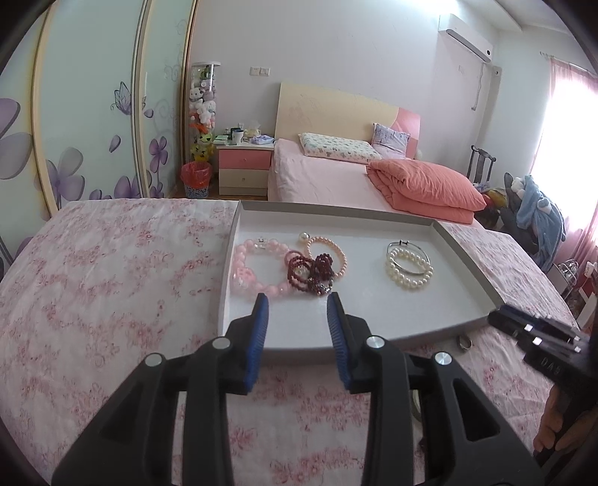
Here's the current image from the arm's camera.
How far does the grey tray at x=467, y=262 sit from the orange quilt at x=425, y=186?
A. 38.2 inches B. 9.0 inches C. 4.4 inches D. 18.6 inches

A

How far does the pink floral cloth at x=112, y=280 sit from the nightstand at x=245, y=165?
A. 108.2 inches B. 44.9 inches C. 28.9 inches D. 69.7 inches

D

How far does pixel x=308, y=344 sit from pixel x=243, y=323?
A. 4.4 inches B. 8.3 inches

A

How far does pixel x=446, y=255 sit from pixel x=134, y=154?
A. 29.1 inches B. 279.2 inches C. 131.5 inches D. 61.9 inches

D

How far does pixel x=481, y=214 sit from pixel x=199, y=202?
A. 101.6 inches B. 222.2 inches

A

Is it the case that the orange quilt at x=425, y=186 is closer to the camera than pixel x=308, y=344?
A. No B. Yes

A

